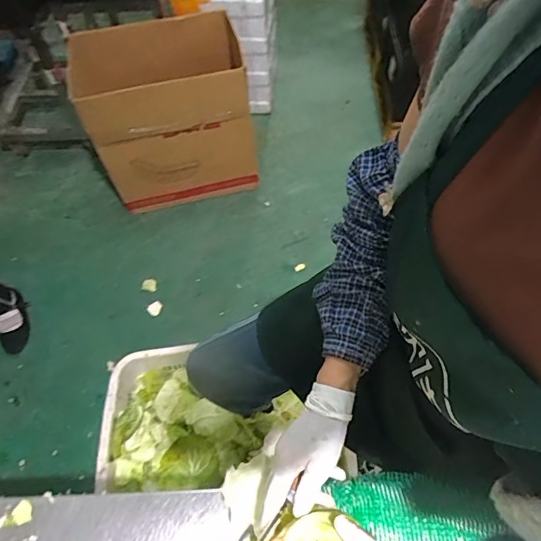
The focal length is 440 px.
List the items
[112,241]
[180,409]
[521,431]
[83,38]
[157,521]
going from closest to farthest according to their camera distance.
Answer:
1. [521,431]
2. [157,521]
3. [180,409]
4. [83,38]
5. [112,241]

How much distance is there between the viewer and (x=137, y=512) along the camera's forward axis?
526 mm

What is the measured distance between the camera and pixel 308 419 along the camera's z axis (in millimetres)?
441

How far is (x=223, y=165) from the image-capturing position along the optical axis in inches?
67.45

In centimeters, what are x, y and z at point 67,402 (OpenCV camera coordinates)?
(-66.0, 43.2, 144.0)

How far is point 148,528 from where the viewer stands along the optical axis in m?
0.516

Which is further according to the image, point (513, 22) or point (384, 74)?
point (384, 74)

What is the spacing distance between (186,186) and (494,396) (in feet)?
5.305

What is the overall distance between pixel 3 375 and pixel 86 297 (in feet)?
1.183

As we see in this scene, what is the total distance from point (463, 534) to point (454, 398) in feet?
0.951

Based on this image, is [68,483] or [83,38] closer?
[68,483]

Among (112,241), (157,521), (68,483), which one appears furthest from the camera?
(112,241)

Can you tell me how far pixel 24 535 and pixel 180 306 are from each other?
110.1 centimetres

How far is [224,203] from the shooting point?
1.817 meters

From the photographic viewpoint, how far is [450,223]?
25.1 cm

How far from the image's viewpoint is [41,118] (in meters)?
2.005

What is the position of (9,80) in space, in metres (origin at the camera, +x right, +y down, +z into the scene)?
(-1.149, -0.836, 2.012)

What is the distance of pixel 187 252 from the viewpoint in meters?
1.732

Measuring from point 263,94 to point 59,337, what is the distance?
4.198ft

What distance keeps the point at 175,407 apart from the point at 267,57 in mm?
1406

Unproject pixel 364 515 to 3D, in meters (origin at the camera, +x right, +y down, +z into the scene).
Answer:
(0.112, 0.292, 0.507)

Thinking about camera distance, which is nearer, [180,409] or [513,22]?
[513,22]

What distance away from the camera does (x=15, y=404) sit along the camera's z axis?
1420 millimetres
